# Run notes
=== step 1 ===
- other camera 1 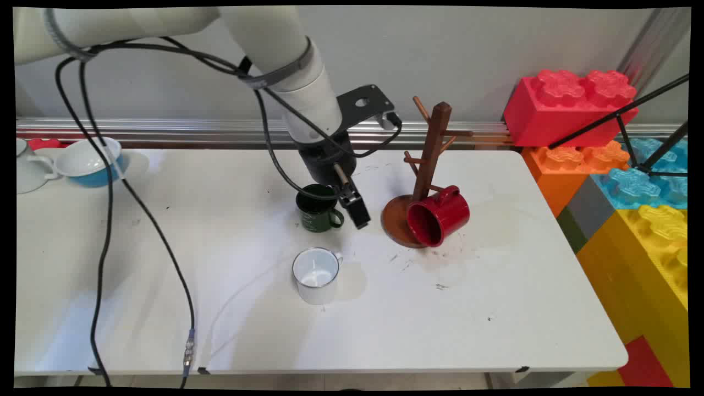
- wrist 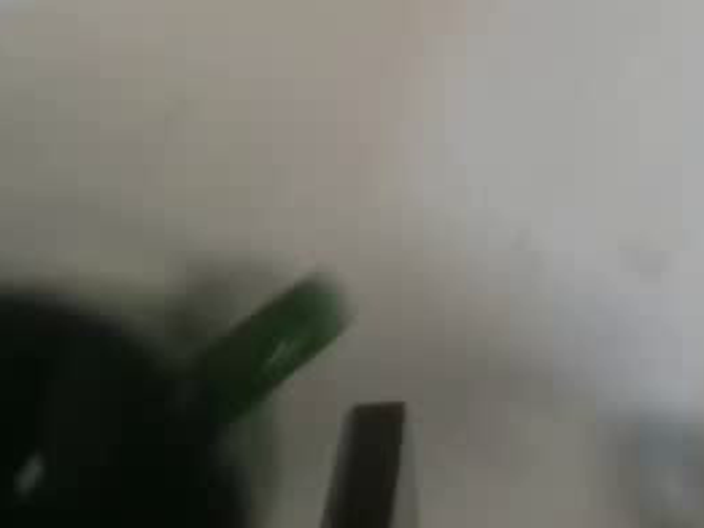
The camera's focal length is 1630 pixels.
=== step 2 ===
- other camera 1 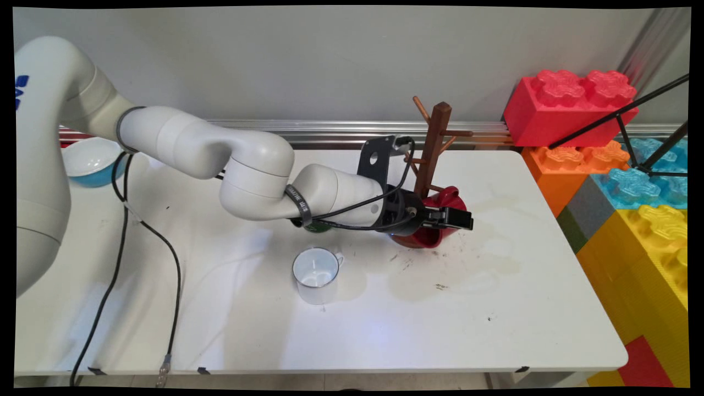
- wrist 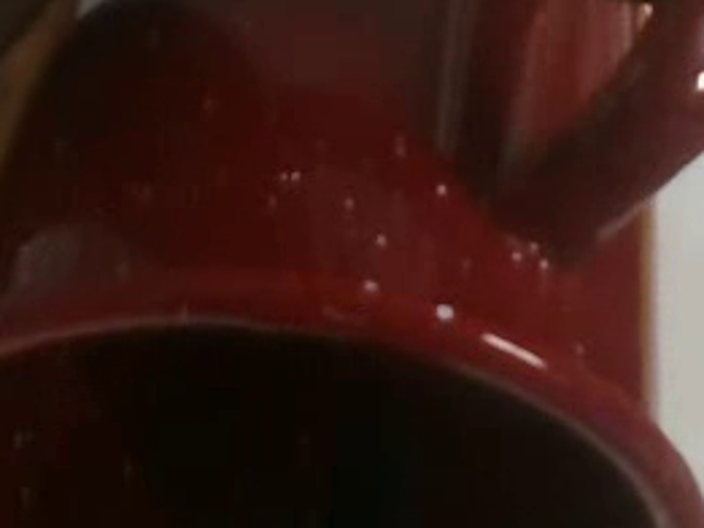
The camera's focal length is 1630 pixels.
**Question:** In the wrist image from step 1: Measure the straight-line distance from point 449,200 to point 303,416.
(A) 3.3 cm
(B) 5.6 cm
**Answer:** B

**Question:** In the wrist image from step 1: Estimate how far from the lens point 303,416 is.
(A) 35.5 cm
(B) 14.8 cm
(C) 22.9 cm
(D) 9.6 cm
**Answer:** A

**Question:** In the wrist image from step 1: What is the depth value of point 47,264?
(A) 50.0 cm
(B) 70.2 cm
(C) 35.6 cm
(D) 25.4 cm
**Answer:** C

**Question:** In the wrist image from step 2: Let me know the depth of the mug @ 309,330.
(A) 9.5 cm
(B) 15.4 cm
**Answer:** B

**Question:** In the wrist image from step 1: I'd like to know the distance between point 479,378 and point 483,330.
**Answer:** 1.1 cm

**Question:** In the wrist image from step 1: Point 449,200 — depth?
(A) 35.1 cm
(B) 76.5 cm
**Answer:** A

